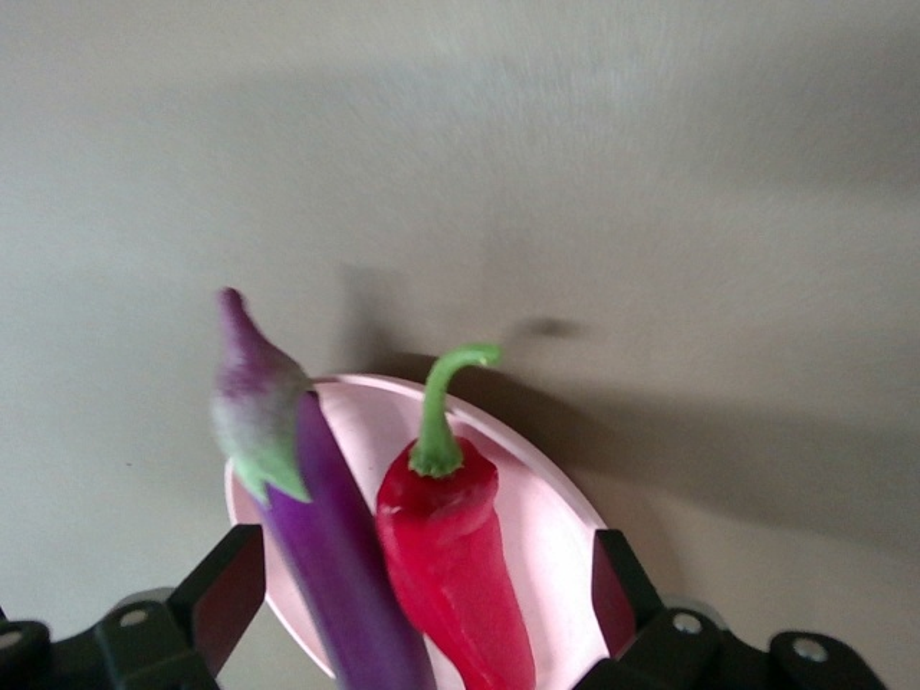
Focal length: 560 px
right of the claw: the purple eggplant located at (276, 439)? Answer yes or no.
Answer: No.
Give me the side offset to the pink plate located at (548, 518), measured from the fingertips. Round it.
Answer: Right by 4 centimeters.
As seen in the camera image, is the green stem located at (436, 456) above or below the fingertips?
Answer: Above.
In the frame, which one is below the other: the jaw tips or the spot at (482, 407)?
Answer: The jaw tips.
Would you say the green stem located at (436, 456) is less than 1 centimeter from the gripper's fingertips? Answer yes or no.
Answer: No.
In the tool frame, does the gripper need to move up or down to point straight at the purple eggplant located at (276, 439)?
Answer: Up.
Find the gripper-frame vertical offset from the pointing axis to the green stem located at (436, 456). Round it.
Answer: Up by 3 centimeters.
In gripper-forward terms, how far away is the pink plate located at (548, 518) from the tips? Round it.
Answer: Roughly 4 centimeters.
